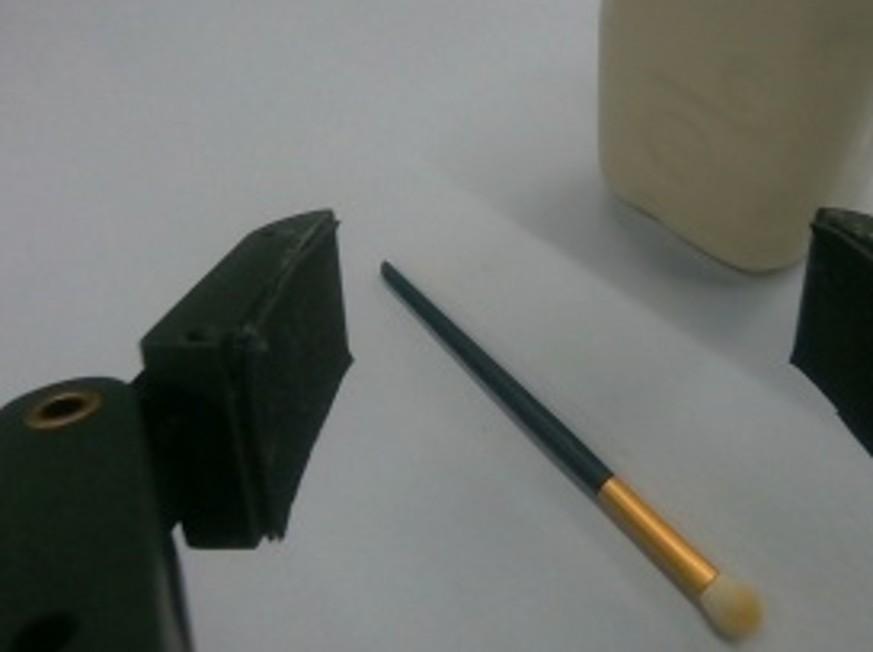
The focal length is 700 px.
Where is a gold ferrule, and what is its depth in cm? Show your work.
Position in the image: (673, 554)
Endpoints: (604, 485), (706, 587)
Size in pixels = sqrt((706 - 604)**2 + (587 - 485)**2) = 144 px
True size ~ 3.5 cm
Distance from the camera = focal length * true size / size in pixels = 700 * 3.5 / 144 = 17.0 cm
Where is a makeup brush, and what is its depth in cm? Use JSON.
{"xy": [724, 599], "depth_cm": 16.9}
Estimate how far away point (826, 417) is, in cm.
20.0
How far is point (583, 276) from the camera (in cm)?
23.8
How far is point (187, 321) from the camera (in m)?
0.073
